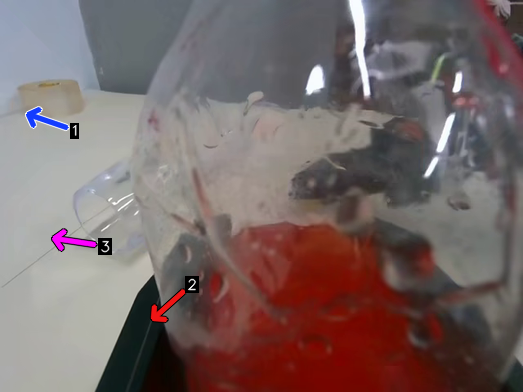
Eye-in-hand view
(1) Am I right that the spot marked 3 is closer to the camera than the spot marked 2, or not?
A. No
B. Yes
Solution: A
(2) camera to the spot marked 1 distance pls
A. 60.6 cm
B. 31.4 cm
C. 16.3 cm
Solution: A
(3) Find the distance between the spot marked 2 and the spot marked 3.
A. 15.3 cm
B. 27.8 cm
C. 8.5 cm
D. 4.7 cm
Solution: B
